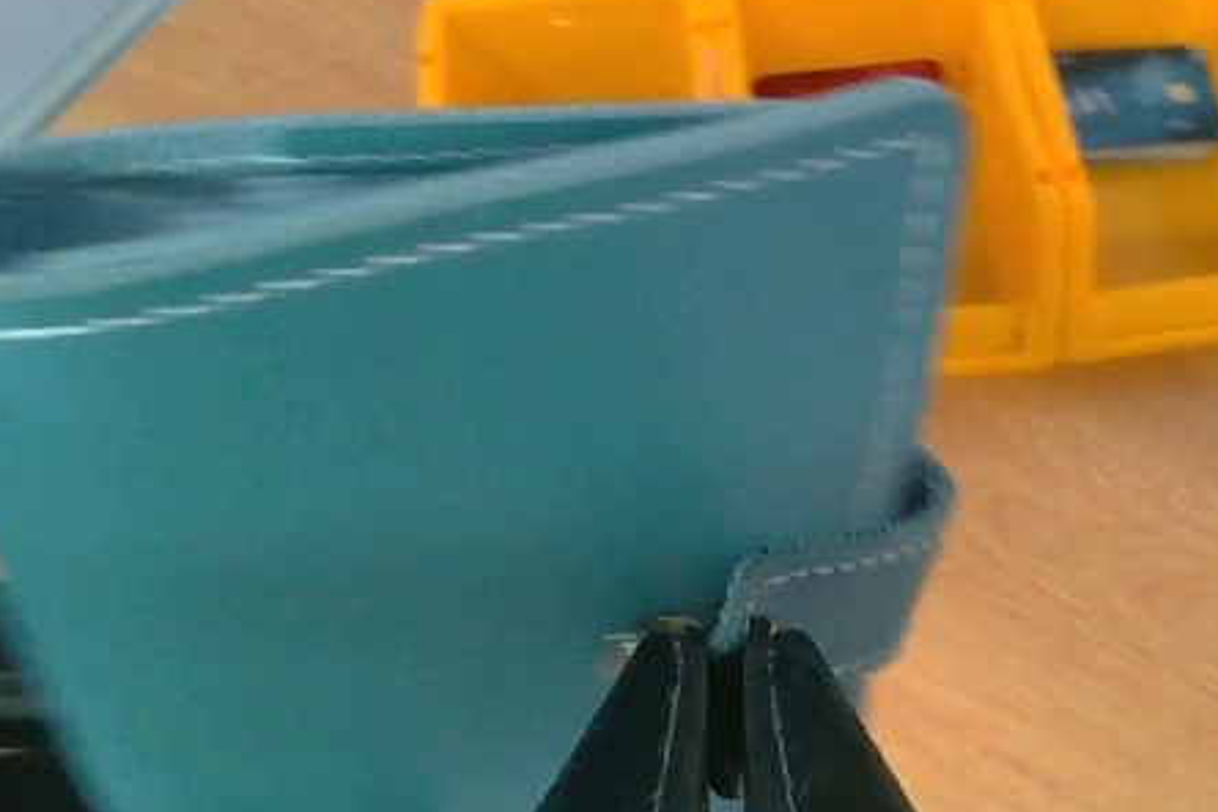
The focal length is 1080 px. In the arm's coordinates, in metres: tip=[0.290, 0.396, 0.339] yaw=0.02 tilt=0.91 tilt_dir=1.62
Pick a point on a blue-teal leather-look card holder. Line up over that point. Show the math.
Blue-teal leather-look card holder: at (344, 421)
Where the gripper would land: (723, 686)
Error right in the picture ≈ -0.023 m
Error up in the picture ≈ 0.012 m
Picture right, in the arm's axes = (cos(yaw), sin(yaw)) = (cos(0.02), sin(0.02)) = (1.000, 0.020)
Picture up, in the arm's axes = (-sin(yaw), cos(yaw)) = (-0.020, 1.000)
Move = error right × picture right + error up × picture up = -0.023 × (1.000, 0.020) + 0.012 × (-0.020, 1.000) = (-0.023, 0.012) m
Goal = tip + move = (0.290, 0.396) + (-0.023, 0.012) = (0.267, 0.408) m
Distance to move = √((-0.023)² + 0.012²) = 0.026 m
Lined up before the move (within 0.02 m)? 0.026 ≥ 0.02, so no
